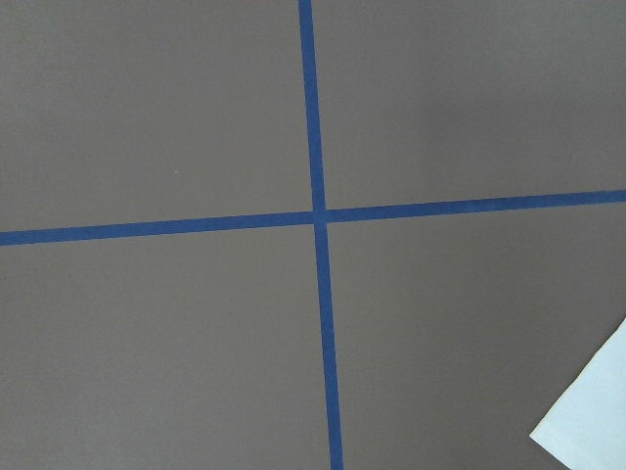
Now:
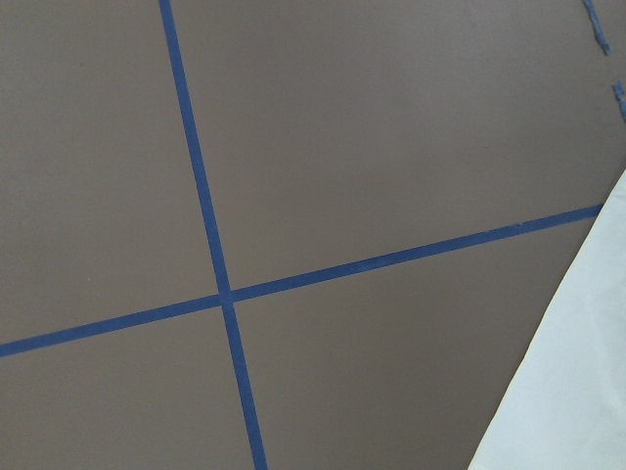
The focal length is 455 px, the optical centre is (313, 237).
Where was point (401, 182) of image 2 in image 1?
[529, 120]
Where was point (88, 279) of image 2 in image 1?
[176, 172]
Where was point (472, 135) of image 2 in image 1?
[618, 80]
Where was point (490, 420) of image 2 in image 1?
[568, 384]
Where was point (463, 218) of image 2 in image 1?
[587, 172]
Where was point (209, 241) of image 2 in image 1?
[310, 152]
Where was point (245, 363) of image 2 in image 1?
[330, 288]
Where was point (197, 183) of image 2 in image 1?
[305, 84]
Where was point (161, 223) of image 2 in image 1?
[261, 124]
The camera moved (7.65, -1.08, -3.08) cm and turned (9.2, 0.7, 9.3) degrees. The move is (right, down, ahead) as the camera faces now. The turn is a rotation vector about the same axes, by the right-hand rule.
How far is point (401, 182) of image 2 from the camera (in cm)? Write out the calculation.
In image 1: (529, 120)
Lens distortion: small
Without the rotation = (529, 120) rotated by (-9.2, -0.7, -9.3) degrees = (500, 164)
Disparity in x = 500 - 401 = 99 px
Pixels from centre = 500 - 313 = 187 px
Depth = (focal length * move right - pixels from centre * move ahead) / disparity = (455 * 7.65 - 187 * (-3.08)) / 99 = (3480.75 - (-575.96)) / 99 = 4056.71 / 99 = 41.0 cm
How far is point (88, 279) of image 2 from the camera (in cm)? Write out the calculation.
In image 1: (176, 172)
Lens distortion: small
Without the rotation = (176, 172) rotated by (-9.2, -0.7, -9.3) degrees = (168, 268)
Disparity in x = 168 - 88 = 80 px
Pixels from centre = 168 - 313 = -145 px
Depth = (focal length * move right - pixels from centre * move ahead) / disparity = (455 * 7.65 - (-145) * (-3.08)) / 80 = (3480.75 - 446.6) / 80 = 3034.15 / 80 = 37.9 cm
